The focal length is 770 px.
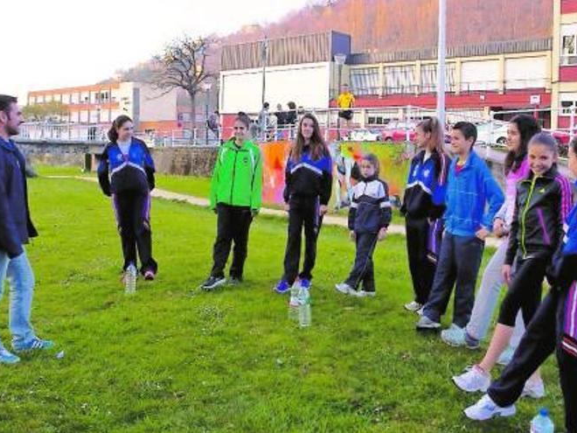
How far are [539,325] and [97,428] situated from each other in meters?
2.80

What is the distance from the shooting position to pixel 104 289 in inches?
360

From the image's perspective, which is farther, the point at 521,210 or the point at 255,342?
the point at 255,342

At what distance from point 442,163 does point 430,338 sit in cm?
167

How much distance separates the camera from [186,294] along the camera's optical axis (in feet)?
28.9

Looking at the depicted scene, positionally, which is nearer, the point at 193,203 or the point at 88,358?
the point at 88,358

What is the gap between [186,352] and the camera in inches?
253

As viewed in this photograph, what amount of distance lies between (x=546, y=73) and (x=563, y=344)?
56.2 metres

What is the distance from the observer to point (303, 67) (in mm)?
74339

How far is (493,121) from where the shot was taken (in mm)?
23484

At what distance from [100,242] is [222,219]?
524cm

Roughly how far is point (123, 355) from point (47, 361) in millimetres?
609

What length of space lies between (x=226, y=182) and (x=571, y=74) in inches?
1706

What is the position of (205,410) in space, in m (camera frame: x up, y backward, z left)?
(-1.28, -5.05, 0.55)

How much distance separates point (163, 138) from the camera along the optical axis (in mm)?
55136

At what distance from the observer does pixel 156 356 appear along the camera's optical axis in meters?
6.26

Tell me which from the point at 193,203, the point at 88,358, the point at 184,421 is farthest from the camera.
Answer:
the point at 193,203

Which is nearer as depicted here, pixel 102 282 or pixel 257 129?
pixel 102 282

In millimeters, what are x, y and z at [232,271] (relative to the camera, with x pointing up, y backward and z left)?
(-681, -9475, 688)

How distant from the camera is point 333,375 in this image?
5807 millimetres

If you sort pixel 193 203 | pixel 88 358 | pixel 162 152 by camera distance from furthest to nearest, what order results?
pixel 162 152 > pixel 193 203 > pixel 88 358

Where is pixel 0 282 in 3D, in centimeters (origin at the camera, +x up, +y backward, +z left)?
(-52, -599, 227)

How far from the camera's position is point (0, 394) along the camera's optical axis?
529 cm
